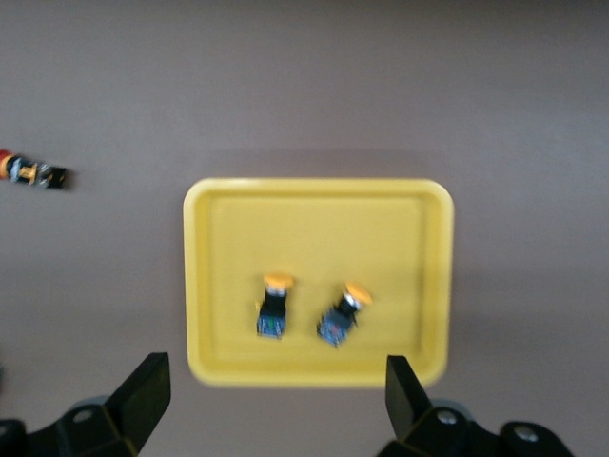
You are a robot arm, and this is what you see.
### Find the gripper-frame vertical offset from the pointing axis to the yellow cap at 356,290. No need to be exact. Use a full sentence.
The gripper's vertical error to the yellow cap at 356,290, expressed in its own frame, is 5 centimeters down.

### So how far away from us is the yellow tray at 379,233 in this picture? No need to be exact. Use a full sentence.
The yellow tray has a depth from the camera of 49 centimeters.

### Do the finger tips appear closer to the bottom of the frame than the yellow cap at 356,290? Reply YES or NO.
YES.

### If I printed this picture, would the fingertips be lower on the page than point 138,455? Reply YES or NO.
NO.

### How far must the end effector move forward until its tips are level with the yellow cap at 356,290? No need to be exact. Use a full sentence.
Along the tool axis, the yellow cap at 356,290 sits beyond the tool tip by 31 centimeters.

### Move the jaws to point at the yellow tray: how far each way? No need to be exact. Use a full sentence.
The planar move that aligns the end effector with the yellow tray is 11 centimeters to the right and 2 centimeters up.

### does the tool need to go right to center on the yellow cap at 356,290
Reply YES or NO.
YES.

